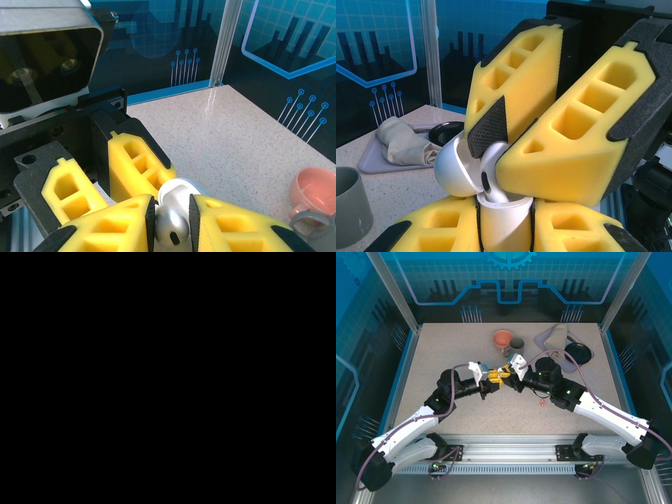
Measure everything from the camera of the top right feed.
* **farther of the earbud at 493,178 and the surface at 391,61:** The surface at 391,61
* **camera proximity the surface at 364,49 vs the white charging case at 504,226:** The white charging case at 504,226
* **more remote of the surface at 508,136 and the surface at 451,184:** The surface at 508,136
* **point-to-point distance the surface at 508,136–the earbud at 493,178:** 23 millimeters
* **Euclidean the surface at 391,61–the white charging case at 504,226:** 759 millimeters
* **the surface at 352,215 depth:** 329 millimeters
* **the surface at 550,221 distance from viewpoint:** 66 millimeters
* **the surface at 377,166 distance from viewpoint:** 515 millimeters
